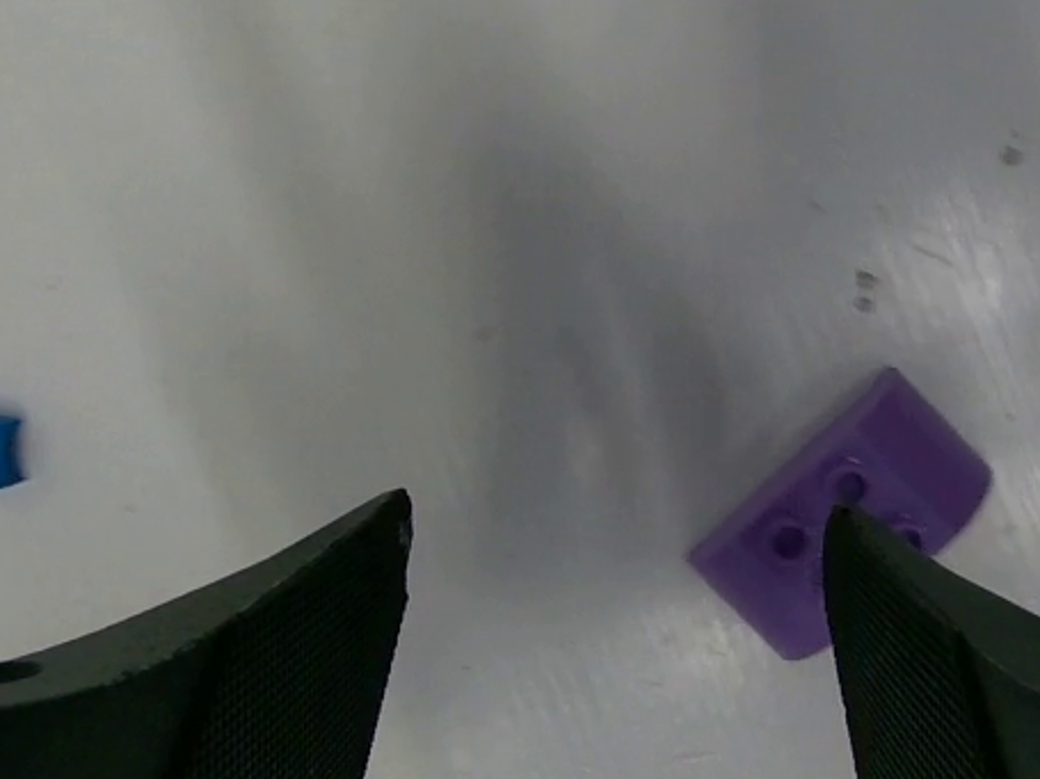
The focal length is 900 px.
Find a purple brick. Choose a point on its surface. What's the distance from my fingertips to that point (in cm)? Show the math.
Where the fingertips would meet: at (615, 516), depth ~ 14.9 cm
Purple brick: at (890, 460), depth ~ 17.9 cm
Forward = object depth - fingertip depth = 17.9 - 14.9 = 3.0 cm
Right of the fingertips ~ 5.4 cm
Down from the fingertips ~ -0.8 cm
Straight-line distance = sqrt(forward**2 + right**2 + down**2) = sqrt(3.0**2 + 5.4**2 + (-0.8)**2) = 6.2 cm
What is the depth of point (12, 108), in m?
0.198
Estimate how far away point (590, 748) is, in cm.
21.3
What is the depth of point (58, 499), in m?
0.213
